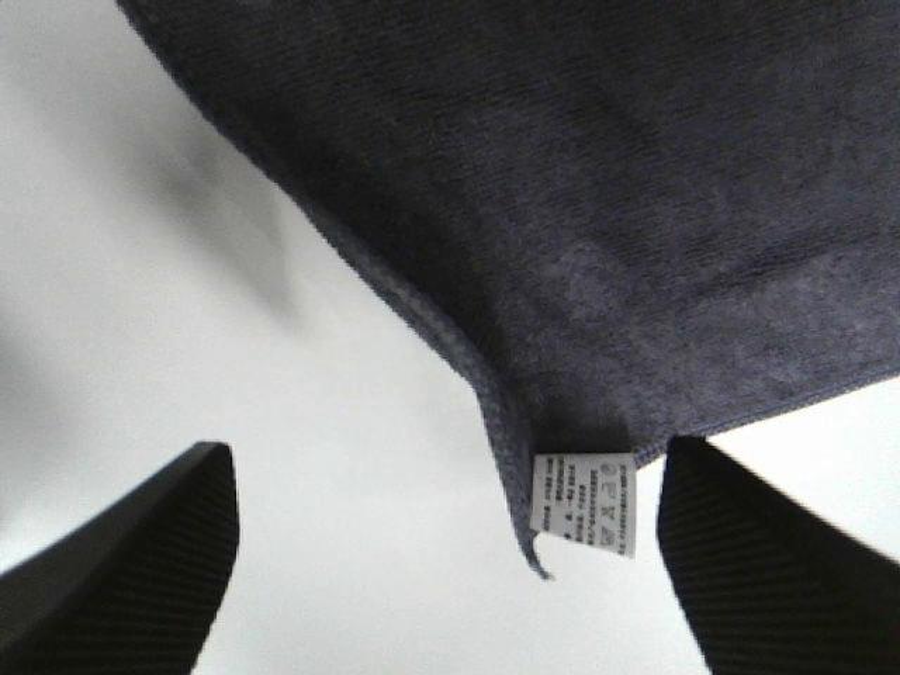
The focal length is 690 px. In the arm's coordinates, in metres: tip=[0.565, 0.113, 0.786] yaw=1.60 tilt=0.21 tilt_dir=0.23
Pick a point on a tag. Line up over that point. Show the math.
Tag: pixel (584, 504)
Where the gripper would land: (437, 351)
Error right in the picture ≈ 0.037 m
Error up in the picture ≈ -0.042 m
Picture right, in the arm's axes = (cos(yaw), sin(yaw)) = (cos(1.60), sin(1.60)) = (-0.029, 1.000)
Picture up, in the arm's axes = (-sin(yaw), cos(yaw)) = (-1.000, -0.029)
Move = error right × picture right + error up × picture up = 0.037 × (-0.029, 1.000) + (-0.042) × (-1.000, -0.029) = (0.041, 0.038) m
Target = tip + move = (0.565, 0.113) + (0.041, 0.038) = (0.606, 0.151) m
Distance to move = √(0.041² + 0.038²) = 0.056 m
Lined up already (within 0.02 m)? 0.056 ≥ 0.02, so no
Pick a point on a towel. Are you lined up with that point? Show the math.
Towel: pixel (633, 211)
Where the gripper would land: (437, 351)
Error right in the picture ≈ 0.043 m
Error up in the picture ≈ 0.029 m
Picture right, in the arm's axes = (cos(yaw), sin(yaw)) = (cos(1.60), sin(1.60)) = (-0.029, 1.000)
Picture up, in the arm's axes = (-sin(yaw), cos(yaw)) = (-1.000, -0.029)
Move = error right × picture right + error up × picture up = 0.043 × (-0.029, 1.000) + 0.029 × (-1.000, -0.029) = (-0.030, 0.042) m
Target = tip + move = (0.565, 0.113) + (-0.030, 0.042) = (0.535, 0.155) m
Distance to move = √((-0.030)² + 0.042²) = 0.052 m
Lined up (within 0.02 m)? 0.052 ≥ 0.02, so no
